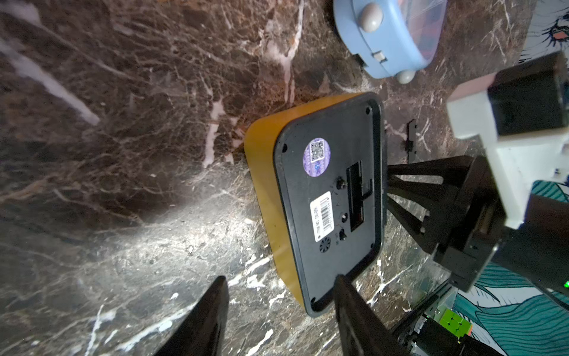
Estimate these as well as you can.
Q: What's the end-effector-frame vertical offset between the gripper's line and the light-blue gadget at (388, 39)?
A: 4.0 inches up in the tool frame.
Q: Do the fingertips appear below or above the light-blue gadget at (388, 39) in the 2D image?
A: In the 2D image, the fingertips are below the light-blue gadget at (388, 39).
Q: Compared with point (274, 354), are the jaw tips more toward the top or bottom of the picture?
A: The jaw tips are nearer the top of the picture than point (274, 354).
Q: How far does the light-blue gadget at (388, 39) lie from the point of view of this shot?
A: 5.2 inches or so.
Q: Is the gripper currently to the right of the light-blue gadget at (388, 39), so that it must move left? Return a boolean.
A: False
